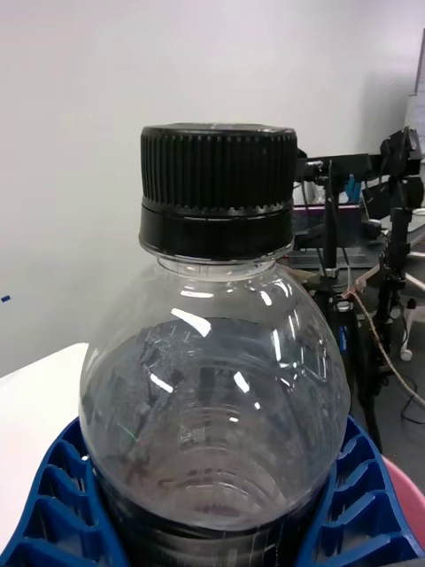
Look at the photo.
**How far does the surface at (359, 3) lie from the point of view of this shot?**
225 centimeters

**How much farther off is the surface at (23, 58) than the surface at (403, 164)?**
51 centimeters

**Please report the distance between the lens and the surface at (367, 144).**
281 centimeters

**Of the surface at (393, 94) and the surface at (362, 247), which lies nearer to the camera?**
the surface at (362, 247)

